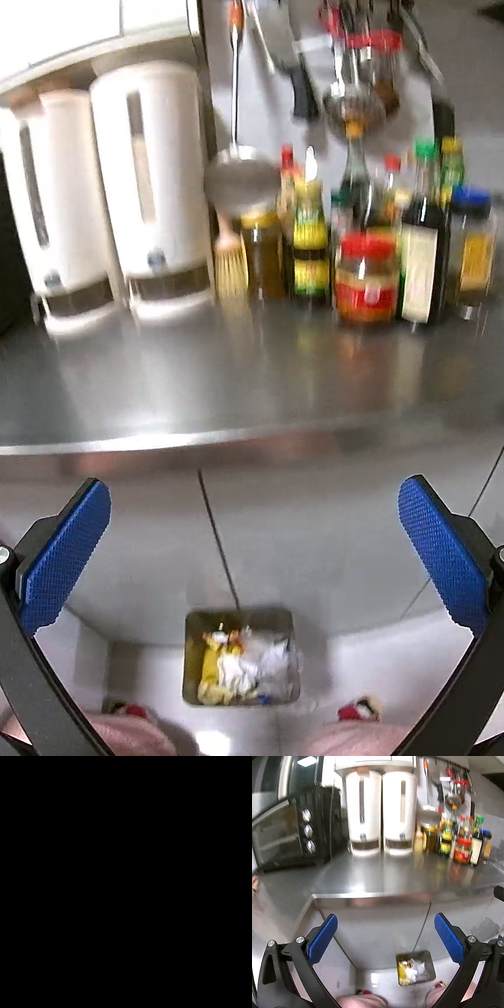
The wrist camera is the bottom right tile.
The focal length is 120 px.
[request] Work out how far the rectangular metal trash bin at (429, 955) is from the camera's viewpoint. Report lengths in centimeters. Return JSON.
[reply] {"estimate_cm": 53}
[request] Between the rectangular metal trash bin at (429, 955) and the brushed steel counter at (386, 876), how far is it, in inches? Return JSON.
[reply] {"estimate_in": 20}
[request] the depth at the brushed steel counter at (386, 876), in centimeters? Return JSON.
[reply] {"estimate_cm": 39}
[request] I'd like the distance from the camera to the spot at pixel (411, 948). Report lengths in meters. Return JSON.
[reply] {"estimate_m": 0.54}
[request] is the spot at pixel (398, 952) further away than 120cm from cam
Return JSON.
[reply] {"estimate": false}
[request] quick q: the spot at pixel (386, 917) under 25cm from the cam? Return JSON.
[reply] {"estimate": false}
